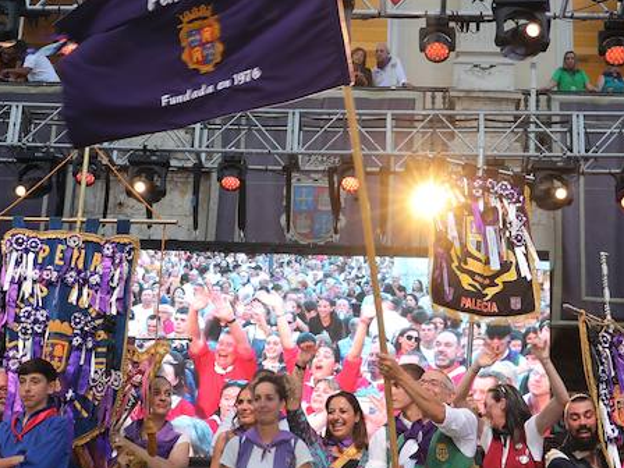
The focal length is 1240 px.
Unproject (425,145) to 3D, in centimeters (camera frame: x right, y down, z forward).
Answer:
(120, -93, 1303)

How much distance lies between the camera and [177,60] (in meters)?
6.56

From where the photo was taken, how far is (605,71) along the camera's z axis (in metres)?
13.9

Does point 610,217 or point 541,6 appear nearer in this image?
point 541,6

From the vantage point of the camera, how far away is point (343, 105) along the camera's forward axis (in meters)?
13.6

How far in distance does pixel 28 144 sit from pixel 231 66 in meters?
6.33

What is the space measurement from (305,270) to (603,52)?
4105 millimetres

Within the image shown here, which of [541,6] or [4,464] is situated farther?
[541,6]

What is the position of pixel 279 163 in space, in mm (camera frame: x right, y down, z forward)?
(-340, -746, 13137)

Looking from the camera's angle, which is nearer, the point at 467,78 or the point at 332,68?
the point at 332,68

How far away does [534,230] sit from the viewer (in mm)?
13323

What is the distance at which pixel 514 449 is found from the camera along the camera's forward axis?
653 cm

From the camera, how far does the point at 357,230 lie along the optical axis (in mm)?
12907

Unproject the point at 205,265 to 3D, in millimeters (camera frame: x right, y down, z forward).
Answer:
(-1084, 318, 12780)

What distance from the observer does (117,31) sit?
682cm

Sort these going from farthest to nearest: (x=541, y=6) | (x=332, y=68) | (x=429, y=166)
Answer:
(x=429, y=166), (x=541, y=6), (x=332, y=68)

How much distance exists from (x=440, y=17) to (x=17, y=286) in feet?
13.5

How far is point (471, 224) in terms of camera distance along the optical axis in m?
11.2

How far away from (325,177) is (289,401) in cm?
622

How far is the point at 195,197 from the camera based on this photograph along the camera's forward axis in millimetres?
13351

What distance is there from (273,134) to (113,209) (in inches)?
80.5

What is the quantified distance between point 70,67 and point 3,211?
6.96 m

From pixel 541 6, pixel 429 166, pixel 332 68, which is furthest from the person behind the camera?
pixel 429 166
